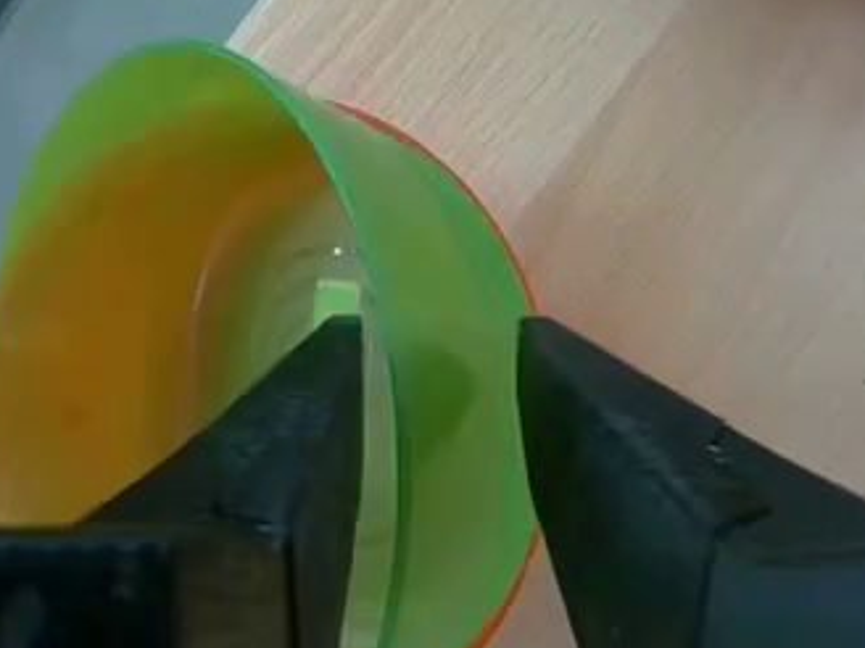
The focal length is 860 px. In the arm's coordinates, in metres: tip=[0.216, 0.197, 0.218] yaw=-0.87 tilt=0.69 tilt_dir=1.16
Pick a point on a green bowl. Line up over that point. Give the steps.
Green bowl: pixel (172, 248)
Spot straight below the gripper: (453, 355)
Error right in the image ≈ -0.076 m
Error up in the image ≈ 0.029 m
Image right, in the arm's axes = (cos(yaw), sin(yaw)) = (cos(-0.87), sin(-0.87)) = (0.645, -0.764)
Image up, in the arm's axes = (-sin(yaw), cos(yaw)) = (0.764, 0.645)
Move = error right * image right + error up * image up = -0.076 * (0.645, -0.764) + 0.029 * (0.764, 0.645) = (-0.027, 0.077) m
New position = tip + move = (0.216, 0.197) + (-0.027, 0.077) = (0.189, 0.274) m
Distance to move = sqrt((-0.027)^2 + 0.077^2) = 0.082 m
Lined up before moving (within 0.02 m)? 0.082 >= 0.02, so no
